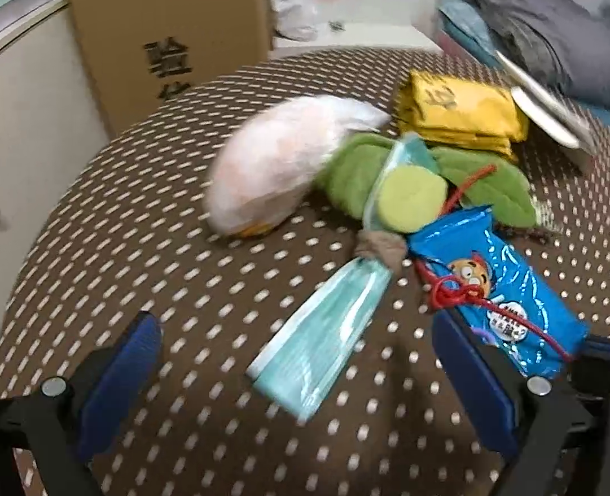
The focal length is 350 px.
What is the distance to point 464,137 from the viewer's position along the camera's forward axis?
7.75 inches

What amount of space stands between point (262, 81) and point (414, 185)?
0.577ft

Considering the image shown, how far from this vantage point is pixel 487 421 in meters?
0.072

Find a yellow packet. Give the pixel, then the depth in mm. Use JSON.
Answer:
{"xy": [461, 109], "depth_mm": 193}

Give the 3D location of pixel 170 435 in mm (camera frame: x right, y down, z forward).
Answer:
(-51, 74, 113)

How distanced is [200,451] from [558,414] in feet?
0.382

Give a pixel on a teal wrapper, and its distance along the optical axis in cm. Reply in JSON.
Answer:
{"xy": [320, 335], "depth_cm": 13.5}

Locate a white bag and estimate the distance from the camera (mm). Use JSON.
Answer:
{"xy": [285, 161], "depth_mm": 143}

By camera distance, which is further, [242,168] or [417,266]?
[417,266]

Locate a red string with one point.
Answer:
(452, 291)

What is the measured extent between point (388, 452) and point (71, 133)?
83.3 centimetres

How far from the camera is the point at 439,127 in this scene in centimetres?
19.6

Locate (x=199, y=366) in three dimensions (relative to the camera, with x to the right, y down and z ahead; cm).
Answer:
(-4.2, 4.9, 13.1)

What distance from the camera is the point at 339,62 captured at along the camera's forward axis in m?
0.290

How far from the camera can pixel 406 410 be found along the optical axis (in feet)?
0.397

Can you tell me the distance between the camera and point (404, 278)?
0.157 m

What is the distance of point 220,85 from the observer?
26.5cm

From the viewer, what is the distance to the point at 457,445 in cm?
11.1

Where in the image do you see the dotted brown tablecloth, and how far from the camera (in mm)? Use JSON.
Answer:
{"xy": [190, 461], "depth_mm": 108}

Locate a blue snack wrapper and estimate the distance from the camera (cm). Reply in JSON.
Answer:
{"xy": [497, 296], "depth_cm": 14.0}

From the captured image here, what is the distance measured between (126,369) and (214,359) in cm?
5.2

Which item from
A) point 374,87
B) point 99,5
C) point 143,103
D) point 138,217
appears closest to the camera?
point 138,217
